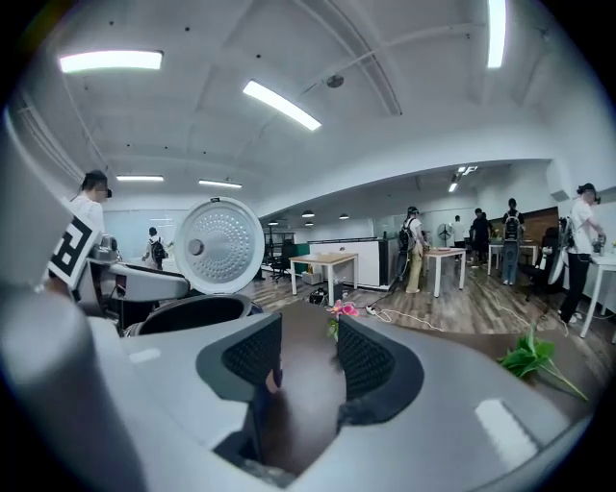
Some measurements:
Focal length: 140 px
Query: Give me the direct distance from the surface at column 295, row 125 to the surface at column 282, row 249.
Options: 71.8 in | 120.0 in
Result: 120.0 in
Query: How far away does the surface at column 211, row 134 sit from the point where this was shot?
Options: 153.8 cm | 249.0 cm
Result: 249.0 cm
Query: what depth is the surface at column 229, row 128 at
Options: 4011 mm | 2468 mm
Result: 2468 mm
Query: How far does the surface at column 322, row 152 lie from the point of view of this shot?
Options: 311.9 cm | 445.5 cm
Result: 311.9 cm
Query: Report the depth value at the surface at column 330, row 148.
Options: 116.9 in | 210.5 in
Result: 116.9 in
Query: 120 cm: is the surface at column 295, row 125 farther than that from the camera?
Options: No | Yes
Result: Yes
